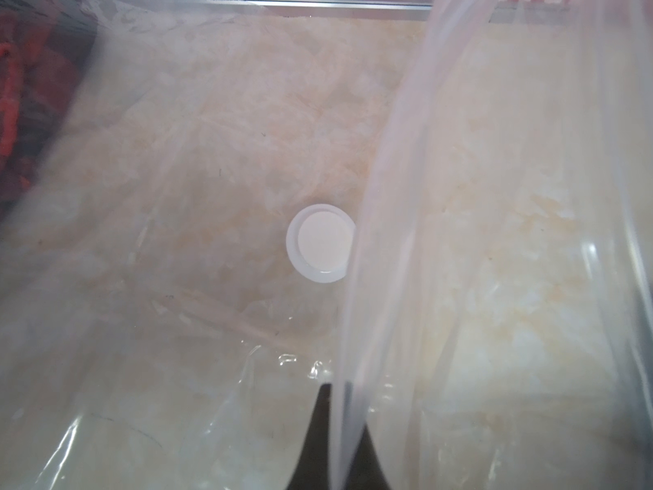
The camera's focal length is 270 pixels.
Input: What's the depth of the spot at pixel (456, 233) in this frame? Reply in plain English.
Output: The spot at pixel (456, 233) lies at roughly 221 mm from the camera.
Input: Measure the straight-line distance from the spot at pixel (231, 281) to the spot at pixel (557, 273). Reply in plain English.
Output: The vector from the spot at pixel (231, 281) to the spot at pixel (557, 273) has a length of 255 mm.
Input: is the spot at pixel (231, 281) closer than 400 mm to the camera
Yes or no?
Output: Yes.
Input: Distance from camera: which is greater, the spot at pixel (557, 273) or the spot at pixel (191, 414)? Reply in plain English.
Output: When the spot at pixel (557, 273) and the spot at pixel (191, 414) are compared by camera distance, the farther is the spot at pixel (557, 273).
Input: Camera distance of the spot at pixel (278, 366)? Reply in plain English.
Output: The camera depth at the spot at pixel (278, 366) is 186 mm.
